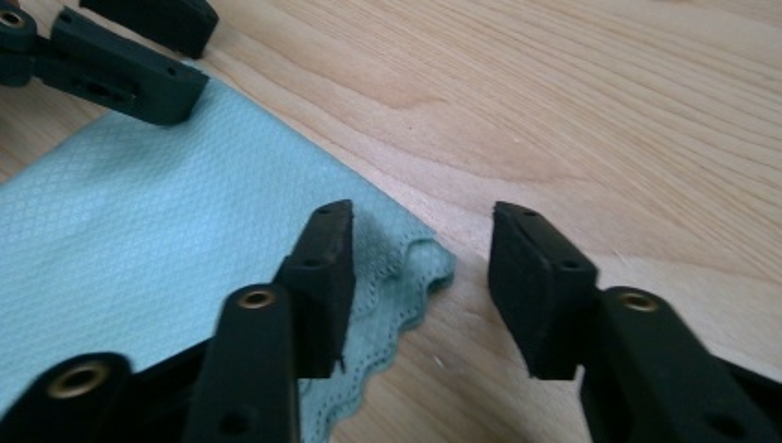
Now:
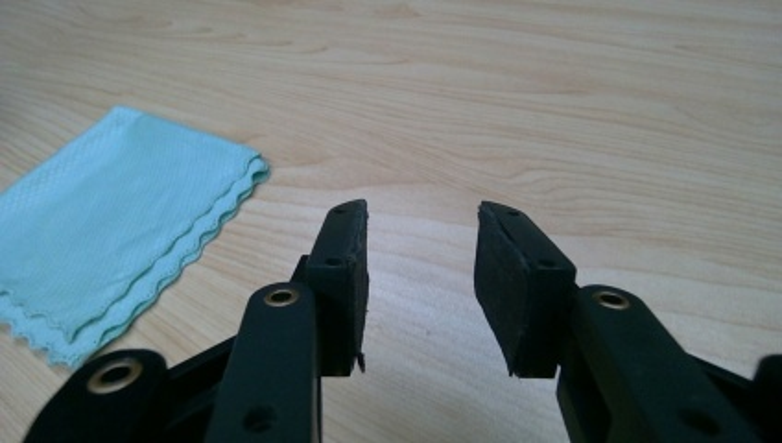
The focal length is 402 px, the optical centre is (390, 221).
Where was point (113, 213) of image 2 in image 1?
[197, 198]
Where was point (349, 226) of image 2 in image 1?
on the gripper
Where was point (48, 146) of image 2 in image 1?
hidden
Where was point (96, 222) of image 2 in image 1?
[171, 209]
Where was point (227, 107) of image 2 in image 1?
[377, 31]
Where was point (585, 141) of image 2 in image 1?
out of view
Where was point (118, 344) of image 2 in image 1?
out of view
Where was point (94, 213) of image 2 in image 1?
[168, 190]
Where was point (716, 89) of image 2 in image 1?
out of view
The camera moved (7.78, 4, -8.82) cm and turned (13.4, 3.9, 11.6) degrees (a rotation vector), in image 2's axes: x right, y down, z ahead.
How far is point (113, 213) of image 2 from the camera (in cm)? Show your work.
Match in image 1: (197, 198)
Lens distortion: small
Without the rotation = (197, 198) rotated by (-13.4, -3.9, -11.6) degrees = (166, 338)
Shift in y = 338 - 213 = 125 px
Pixels from centre = 338 - 221 = 117 px
Depth = (focal length * move down - pixels from centre * move ahead) / shift = (402 * 4 - 117 * (-8.82)) / 125 = (1608 - (-1031.94)) / 125 = 2639.94 / 125 = 21.1 cm
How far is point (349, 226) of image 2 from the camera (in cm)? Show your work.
Match in image 1: it moves with the camera, so can't triangulate
Estimated depth: about 8.5 cm
